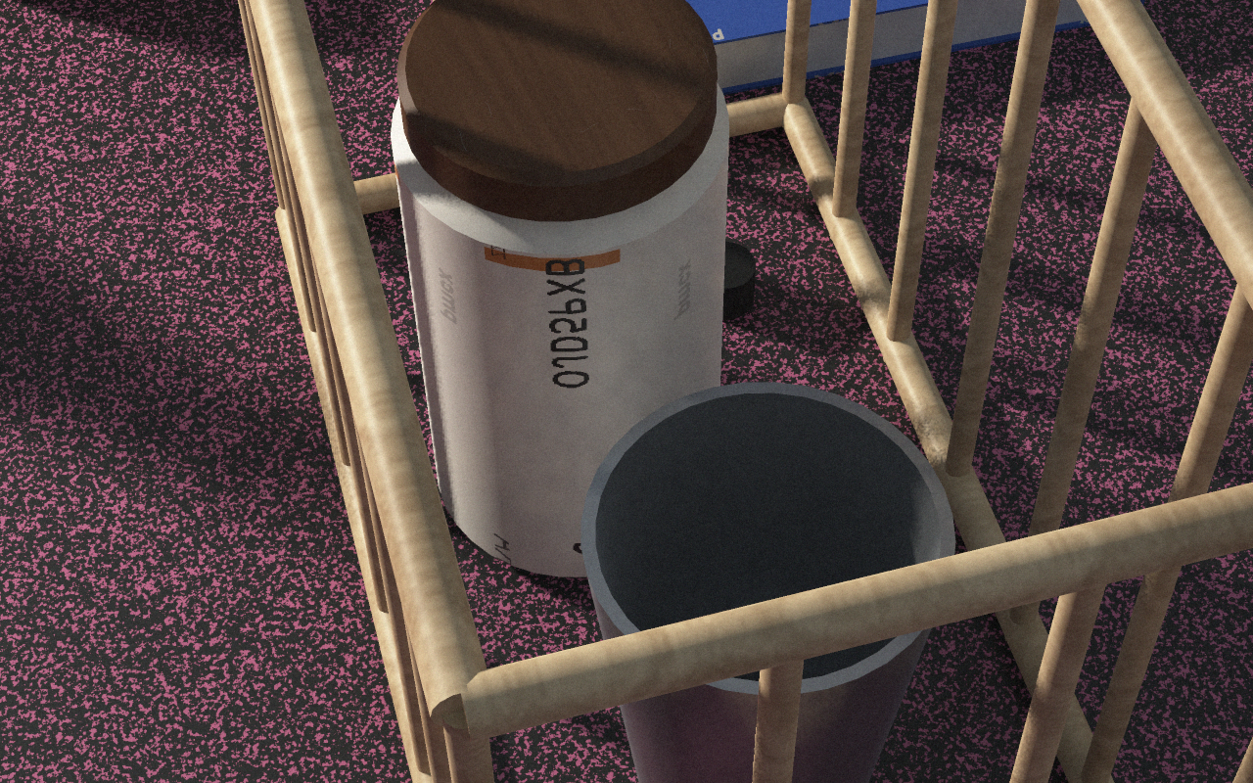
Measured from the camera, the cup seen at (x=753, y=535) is 52 cm away.
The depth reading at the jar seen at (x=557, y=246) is 48 cm.
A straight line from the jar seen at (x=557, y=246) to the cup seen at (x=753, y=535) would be 9 cm long.
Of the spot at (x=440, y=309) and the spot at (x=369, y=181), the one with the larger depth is the spot at (x=369, y=181).
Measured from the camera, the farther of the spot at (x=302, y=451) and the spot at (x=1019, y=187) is the spot at (x=302, y=451).
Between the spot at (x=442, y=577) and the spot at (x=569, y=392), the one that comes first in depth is the spot at (x=442, y=577).
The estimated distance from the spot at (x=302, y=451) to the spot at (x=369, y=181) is 9 cm.
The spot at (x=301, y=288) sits 61 cm from the camera.
